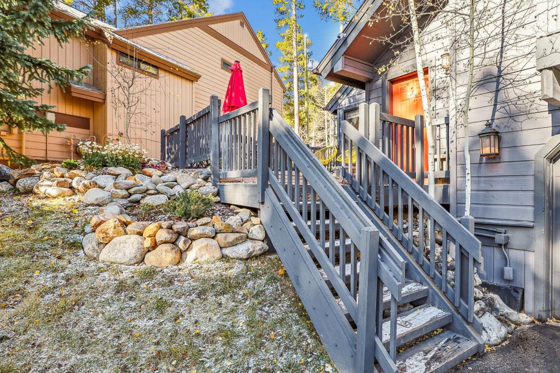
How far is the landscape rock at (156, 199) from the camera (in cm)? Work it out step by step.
Opposite edges: (140, 202), (168, 198)
True size ≈ 35.7 cm
Apparent size = √((168 - 140)² + (202 - 198)²) = 28 px
Focal length ≈ 300 px
Depth = focal length × true size / apparent size = 300 × 35.7 / 28 = 382.5 cm
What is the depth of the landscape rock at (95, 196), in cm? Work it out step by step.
Opposite edges: (82, 198), (112, 198)
True size ≈ 37.5 cm
Apparent size = 112 - 82 = 30 px
Depth = focal length × true size / apparent size = 300 × 37.5 / 30 = 375.0 cm
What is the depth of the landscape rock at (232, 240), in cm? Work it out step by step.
Opposite edges: (214, 239), (247, 238)
True size ≈ 35.9 cm
Apparent size = √((247 - 214)² + (239 - 238)²) = 33 px
Depth = focal length × true size / apparent size = 300 × 35.9 / 33 = 326.4 cm
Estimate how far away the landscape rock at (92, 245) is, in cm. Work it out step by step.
Opposite edges: (83, 236), (99, 255)
True size ≈ 24.5 cm
Apparent size = √((99 - 83)² + (255 - 236)²) = 25 px
Depth = focal length × true size / apparent size = 300 × 24.5 / 25 = 294.0 cm
